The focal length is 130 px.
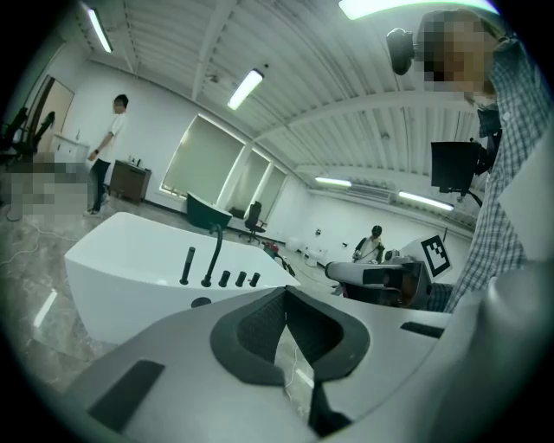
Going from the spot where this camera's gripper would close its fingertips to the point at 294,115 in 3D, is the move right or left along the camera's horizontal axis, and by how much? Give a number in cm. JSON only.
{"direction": "right", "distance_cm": 27.0}

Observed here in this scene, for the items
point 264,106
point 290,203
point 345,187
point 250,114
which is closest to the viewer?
point 264,106

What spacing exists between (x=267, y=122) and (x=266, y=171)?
5.628 ft

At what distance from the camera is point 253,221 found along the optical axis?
397.1 cm

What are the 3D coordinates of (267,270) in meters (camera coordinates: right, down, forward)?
(-0.147, 0.563, 1.353)

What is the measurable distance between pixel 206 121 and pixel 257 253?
3.76 metres

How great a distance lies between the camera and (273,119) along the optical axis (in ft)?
8.42

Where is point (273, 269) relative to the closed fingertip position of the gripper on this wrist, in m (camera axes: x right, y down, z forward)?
(-0.078, 0.485, 1.208)

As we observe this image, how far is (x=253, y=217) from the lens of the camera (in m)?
3.97

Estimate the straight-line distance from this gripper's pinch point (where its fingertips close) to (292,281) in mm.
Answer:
1146

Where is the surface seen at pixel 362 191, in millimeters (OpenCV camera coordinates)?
(2350, -777, 3370)

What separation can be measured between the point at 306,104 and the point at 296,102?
0.628ft

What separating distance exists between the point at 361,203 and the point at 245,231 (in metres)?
3.99

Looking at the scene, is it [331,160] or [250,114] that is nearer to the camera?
[250,114]

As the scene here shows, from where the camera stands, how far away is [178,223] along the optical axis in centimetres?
253.4

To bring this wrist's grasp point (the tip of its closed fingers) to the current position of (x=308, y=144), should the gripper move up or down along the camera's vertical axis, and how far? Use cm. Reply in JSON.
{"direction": "up", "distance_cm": 192.1}

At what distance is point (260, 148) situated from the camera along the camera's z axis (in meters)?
3.89

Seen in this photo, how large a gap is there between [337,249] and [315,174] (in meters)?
2.65

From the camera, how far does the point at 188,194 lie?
2654 millimetres

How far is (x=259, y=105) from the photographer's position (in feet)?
7.34

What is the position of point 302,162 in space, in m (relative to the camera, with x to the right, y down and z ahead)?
(0.729, -1.885, 4.124)

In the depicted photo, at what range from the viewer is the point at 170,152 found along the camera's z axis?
250.5cm

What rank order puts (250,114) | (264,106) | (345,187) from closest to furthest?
(264,106) < (250,114) < (345,187)

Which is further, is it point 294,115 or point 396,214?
point 396,214

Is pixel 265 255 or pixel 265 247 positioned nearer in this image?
pixel 265 255

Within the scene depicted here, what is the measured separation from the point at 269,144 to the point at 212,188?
2.18 m

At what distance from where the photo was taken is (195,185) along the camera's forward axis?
3193 mm
